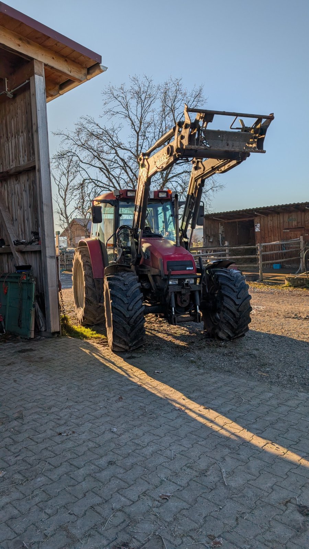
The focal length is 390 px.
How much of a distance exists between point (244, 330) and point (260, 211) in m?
13.8

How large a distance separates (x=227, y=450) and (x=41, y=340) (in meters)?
4.60

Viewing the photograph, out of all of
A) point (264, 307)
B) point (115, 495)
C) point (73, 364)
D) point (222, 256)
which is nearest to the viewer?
point (115, 495)

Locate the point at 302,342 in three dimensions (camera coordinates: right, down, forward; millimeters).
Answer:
(2330, 1072, 6102)

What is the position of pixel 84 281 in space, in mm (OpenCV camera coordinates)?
(-1285, 122, 7098)

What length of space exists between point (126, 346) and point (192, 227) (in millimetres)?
2341

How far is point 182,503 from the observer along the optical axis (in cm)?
241

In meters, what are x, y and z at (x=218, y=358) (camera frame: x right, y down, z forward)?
(0.90, 1.17, 5.42)

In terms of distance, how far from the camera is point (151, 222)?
674 cm

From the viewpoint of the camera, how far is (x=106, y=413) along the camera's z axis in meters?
3.77

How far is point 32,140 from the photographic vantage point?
7.10 metres

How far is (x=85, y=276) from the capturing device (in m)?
7.12

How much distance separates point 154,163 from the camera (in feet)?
18.8

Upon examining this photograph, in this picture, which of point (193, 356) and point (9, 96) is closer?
point (193, 356)

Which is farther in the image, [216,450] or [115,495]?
[216,450]

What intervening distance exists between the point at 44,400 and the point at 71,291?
1102cm

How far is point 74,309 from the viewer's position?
9664mm

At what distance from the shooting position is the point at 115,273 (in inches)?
240

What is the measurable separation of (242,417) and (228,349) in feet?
7.21

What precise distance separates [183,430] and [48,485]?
1219mm

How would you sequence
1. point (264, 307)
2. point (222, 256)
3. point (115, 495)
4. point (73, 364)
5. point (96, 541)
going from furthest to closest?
point (222, 256) → point (264, 307) → point (73, 364) → point (115, 495) → point (96, 541)

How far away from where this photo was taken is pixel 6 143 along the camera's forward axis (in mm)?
7887

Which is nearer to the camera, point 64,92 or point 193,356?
point 193,356
